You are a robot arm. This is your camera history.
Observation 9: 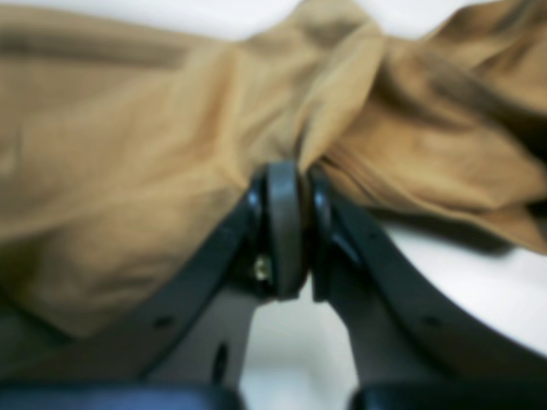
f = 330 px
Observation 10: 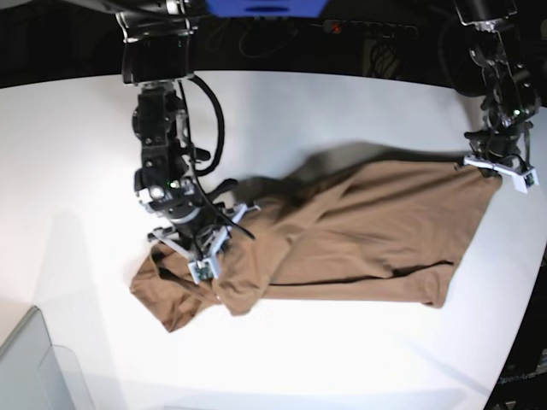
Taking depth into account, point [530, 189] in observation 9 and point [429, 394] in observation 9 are 15 cm apart.
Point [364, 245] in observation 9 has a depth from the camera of 8 cm.
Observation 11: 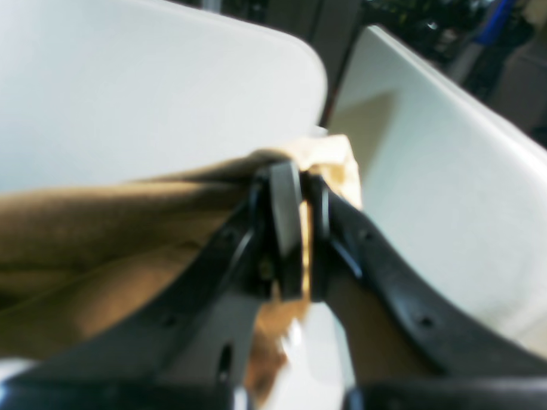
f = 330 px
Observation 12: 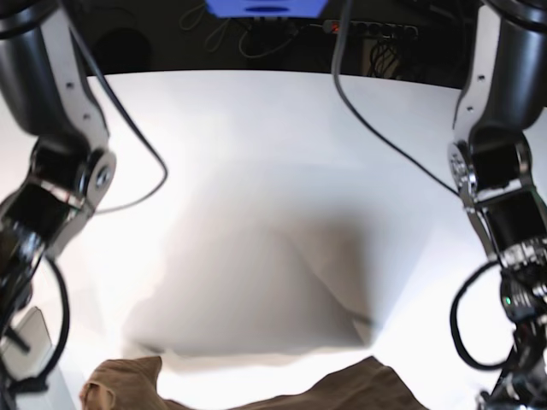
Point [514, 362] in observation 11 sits 5 cm from the camera.
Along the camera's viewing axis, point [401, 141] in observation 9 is 15 cm out.
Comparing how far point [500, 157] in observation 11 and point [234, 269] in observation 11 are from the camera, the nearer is point [234, 269] in observation 11.
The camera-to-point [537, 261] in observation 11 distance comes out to 23 cm.
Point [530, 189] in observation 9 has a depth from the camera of 14 cm.
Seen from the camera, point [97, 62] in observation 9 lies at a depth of 18 cm.
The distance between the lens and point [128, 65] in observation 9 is 18 cm.
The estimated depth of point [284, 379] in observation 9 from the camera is 16 cm.
